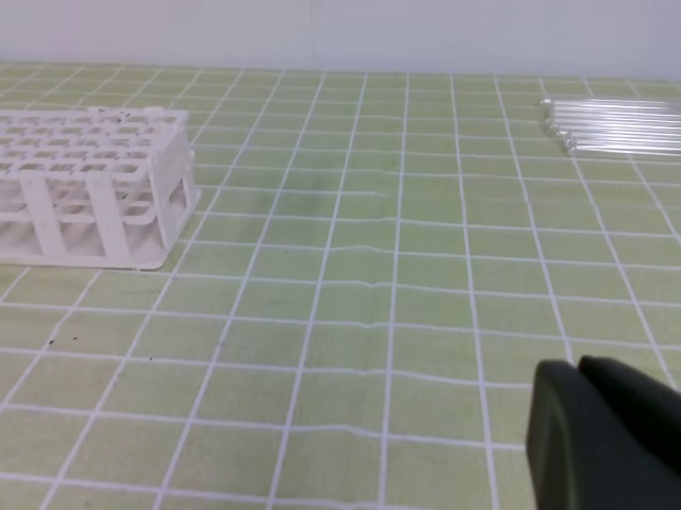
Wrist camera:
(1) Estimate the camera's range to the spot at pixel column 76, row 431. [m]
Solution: Approximately 0.311 meters.
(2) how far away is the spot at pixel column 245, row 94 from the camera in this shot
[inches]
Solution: Its depth is about 27.0 inches.
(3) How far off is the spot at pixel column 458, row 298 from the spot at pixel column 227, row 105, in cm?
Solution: ~37.4 centimeters
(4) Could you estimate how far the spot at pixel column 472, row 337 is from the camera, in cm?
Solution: I'd estimate 36.2 centimeters.
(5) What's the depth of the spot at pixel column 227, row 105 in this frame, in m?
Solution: Close to 0.660 meters.
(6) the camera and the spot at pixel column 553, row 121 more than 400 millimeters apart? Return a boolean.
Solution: true
